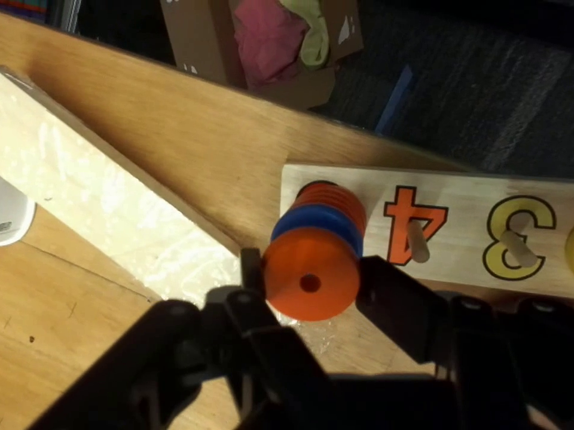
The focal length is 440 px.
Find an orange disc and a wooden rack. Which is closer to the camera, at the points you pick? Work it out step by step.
Orange disc: at (313, 260), depth ≈ 15.5 cm
Wooden rack: at (465, 239), depth ≈ 20.9 cm
Depths: 15.5 < 20.9
Answer: orange disc
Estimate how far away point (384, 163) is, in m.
0.221
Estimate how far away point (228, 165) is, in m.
0.246
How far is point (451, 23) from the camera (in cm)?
92.7
